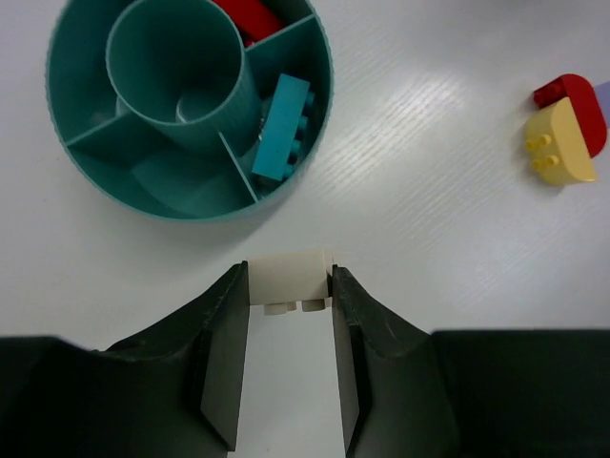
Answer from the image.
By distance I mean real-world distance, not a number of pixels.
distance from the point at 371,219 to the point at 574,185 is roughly 16.5 centimeters
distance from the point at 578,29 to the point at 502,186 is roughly 13.8 centimeters
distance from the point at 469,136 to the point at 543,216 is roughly 8.6 centimeters
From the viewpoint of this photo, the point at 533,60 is 29.1 centimeters away.
